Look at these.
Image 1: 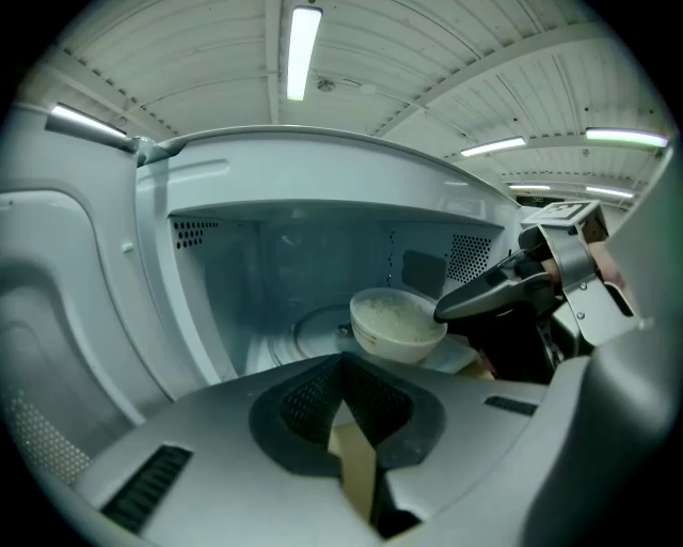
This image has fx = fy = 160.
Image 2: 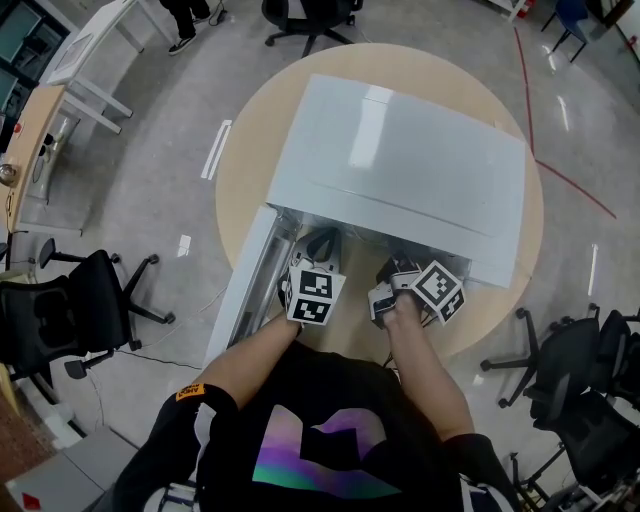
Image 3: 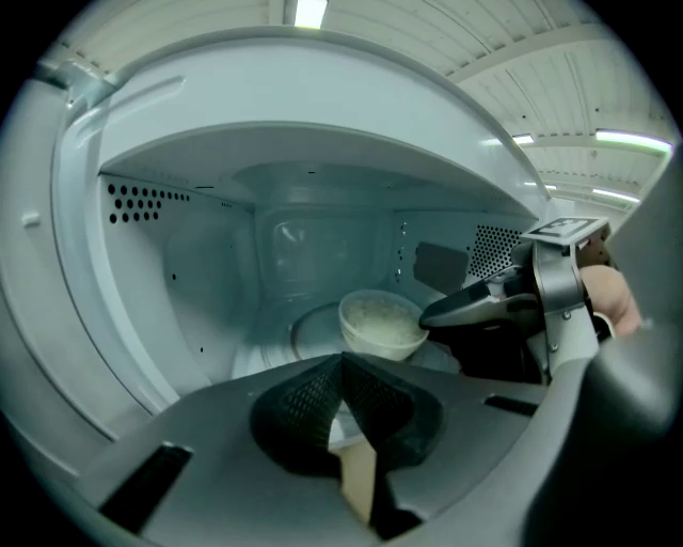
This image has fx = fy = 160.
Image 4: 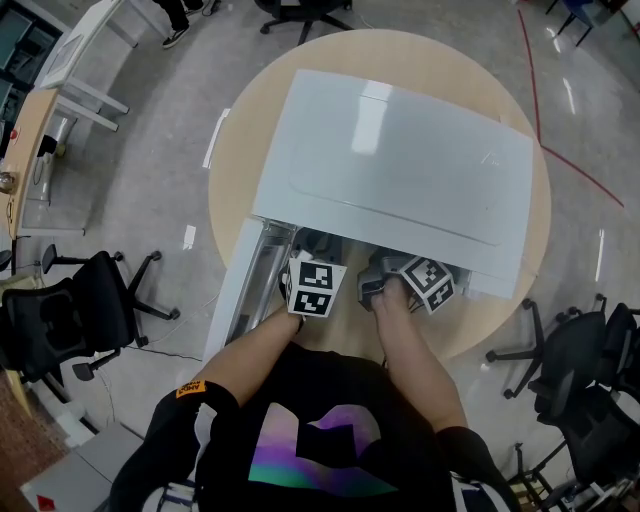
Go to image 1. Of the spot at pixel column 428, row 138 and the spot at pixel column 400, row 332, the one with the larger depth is the spot at pixel column 428, row 138.
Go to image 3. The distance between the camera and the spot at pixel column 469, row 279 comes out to 7 inches.
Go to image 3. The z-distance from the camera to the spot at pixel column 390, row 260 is 14 inches.
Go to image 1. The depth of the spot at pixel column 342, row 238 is 14 inches.
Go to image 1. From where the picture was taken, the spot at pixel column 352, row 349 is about 9 inches away.
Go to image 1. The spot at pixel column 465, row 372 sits 8 inches from the camera.
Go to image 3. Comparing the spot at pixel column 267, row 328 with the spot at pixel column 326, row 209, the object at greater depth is the spot at pixel column 326, row 209.
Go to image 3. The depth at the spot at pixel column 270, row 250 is 11 inches.
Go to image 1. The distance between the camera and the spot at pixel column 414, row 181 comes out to 3 inches.
